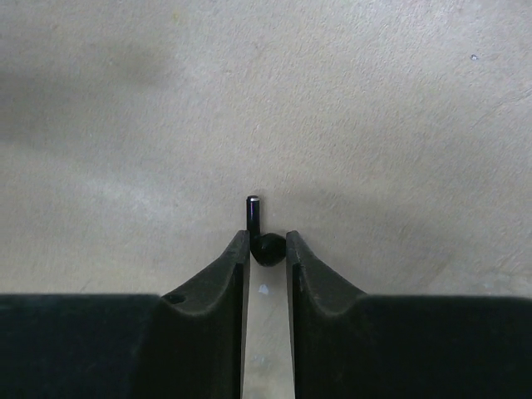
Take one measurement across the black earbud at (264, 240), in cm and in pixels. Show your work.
Actual size ≈ 2.8 cm
Edges: (247, 212), (278, 262)
Apparent size = √((278 - 247)² + (262 - 212)²) = 59 px
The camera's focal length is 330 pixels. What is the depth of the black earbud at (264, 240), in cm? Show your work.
Distance = focal length · actual size / apparent size = 330 · 2.8 / 59 = 15.7 cm
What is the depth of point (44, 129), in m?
0.148
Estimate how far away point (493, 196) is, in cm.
14.8
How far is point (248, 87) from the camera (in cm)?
14.0
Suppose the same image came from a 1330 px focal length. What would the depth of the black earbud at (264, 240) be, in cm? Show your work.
Distance = focal length · actual size / apparent size = 1330 · 2.8 / 59 = 63.1 cm
